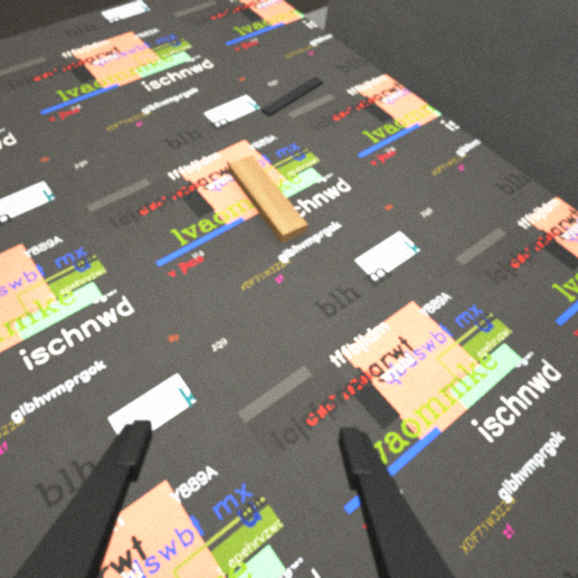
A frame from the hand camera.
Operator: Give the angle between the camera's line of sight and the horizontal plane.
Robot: 57°
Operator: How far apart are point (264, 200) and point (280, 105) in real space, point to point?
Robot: 17 cm
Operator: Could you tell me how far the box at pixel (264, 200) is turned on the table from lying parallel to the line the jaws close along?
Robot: 58°
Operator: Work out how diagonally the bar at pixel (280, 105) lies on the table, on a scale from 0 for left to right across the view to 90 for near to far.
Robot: 47°
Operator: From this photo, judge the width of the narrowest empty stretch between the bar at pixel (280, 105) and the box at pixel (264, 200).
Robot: 8 cm
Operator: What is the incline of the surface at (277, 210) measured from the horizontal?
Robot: 0°
